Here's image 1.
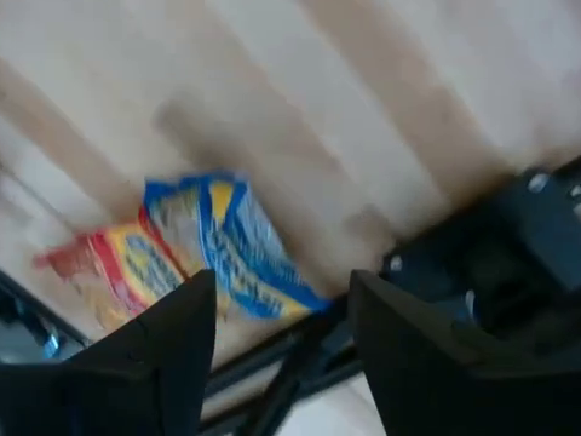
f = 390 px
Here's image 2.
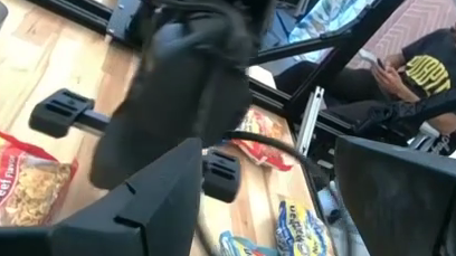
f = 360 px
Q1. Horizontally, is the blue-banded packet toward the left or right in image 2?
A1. right

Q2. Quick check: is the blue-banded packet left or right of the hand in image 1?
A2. left

